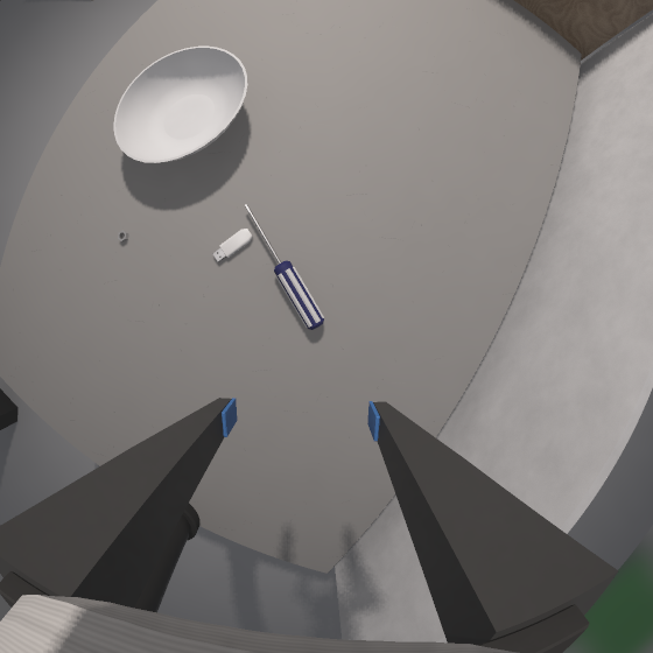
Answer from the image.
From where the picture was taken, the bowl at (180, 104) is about 11.9 in away.
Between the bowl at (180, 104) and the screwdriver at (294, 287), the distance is 11.7 in.
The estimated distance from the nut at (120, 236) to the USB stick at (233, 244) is 6.3 in.
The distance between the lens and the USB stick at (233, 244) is 12.9 in.
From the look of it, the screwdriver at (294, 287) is 12.7 in from the camera.
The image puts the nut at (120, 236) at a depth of 12.7 in.
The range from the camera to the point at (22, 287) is 12.7 in.
